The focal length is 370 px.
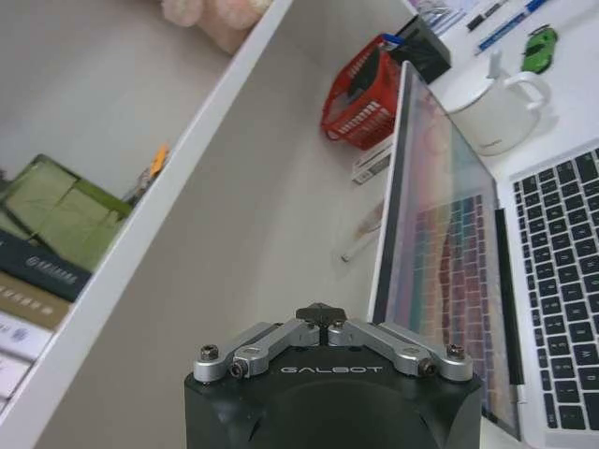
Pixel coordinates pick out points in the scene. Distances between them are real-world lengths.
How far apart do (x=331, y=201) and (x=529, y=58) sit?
1.325 feet

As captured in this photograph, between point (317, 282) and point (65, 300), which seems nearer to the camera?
point (65, 300)

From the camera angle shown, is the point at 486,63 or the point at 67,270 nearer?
the point at 67,270

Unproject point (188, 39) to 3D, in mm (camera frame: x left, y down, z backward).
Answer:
(208, -347, -674)

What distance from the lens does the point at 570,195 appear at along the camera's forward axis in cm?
38.0

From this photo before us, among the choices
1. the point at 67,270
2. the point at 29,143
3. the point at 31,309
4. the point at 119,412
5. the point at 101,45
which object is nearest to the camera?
the point at 31,309

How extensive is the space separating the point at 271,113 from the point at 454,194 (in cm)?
49.3

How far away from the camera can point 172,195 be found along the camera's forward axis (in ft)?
0.859

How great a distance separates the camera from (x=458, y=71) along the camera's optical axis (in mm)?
711

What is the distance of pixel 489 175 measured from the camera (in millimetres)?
452

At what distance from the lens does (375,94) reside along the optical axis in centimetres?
71.0

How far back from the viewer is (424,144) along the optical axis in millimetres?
333

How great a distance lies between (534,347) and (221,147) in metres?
0.520

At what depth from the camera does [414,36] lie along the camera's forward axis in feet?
2.330

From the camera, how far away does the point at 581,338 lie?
1.002 feet

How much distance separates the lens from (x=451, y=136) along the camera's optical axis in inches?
15.56

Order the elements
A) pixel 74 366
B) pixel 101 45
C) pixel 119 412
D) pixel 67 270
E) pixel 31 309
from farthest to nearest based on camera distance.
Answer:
pixel 101 45 > pixel 119 412 > pixel 67 270 > pixel 31 309 > pixel 74 366

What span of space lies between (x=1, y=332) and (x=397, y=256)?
24.6 cm

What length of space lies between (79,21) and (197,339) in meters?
0.495

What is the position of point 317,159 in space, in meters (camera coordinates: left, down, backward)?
(-0.035, -0.147, -0.788)

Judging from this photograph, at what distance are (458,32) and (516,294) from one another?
672 mm

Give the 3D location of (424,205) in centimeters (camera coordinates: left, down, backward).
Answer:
(-9.9, -1.9, -29.5)

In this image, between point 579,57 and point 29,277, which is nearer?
point 29,277
